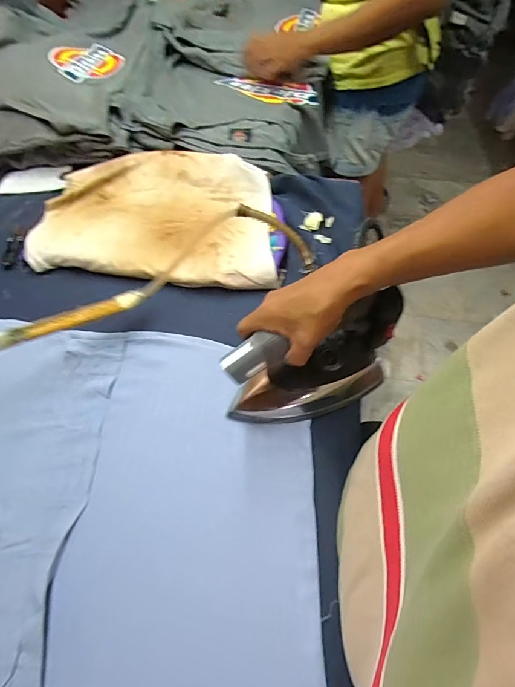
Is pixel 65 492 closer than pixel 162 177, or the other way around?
pixel 65 492

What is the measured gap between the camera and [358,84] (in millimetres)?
830

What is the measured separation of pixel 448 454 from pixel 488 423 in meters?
0.035

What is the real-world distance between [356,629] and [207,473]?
19.6 cm

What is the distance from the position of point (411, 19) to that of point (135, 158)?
57.6cm

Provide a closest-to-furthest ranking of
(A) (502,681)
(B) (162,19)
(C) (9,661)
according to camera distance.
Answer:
(A) (502,681) → (C) (9,661) → (B) (162,19)

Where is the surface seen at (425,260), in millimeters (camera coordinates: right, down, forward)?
(145, -71, 316)

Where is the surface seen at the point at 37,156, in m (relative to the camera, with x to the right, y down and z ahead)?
(-0.406, -0.345, 0.679)

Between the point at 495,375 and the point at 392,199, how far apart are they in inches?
79.96

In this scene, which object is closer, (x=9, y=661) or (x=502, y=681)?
(x=502, y=681)

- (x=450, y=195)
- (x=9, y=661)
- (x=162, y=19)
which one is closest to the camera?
(x=9, y=661)

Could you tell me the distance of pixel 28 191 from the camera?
0.689 meters

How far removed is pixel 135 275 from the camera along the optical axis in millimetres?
548

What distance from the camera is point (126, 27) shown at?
83.9 cm

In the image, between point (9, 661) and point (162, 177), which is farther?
point (162, 177)

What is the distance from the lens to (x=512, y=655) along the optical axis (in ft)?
0.469

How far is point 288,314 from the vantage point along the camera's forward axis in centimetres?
33.6

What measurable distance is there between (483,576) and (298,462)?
10.07 inches

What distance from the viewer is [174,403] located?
456 millimetres

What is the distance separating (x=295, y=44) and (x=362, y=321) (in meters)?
0.674

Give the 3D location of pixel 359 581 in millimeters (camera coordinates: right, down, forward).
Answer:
(80, 188, 290)

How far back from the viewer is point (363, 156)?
0.947 metres

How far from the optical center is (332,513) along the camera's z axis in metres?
0.449
